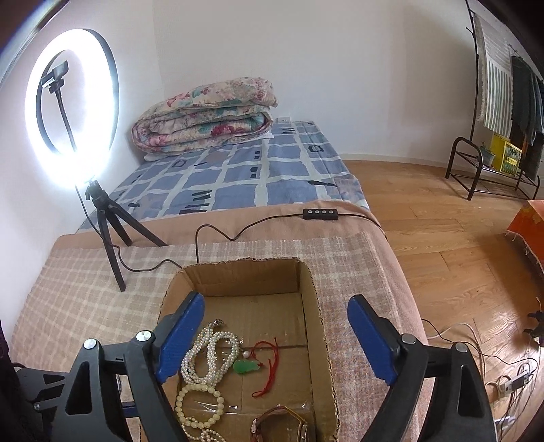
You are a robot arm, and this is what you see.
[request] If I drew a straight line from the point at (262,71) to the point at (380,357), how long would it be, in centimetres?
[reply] 147.4 centimetres
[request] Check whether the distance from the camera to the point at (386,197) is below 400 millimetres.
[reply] no
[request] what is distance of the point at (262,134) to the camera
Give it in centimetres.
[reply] 94.0 centimetres
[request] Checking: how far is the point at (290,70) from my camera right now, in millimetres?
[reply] 1024 millimetres
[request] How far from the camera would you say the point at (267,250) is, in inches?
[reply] 13.7 inches
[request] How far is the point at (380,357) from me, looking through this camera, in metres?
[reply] 0.066 metres
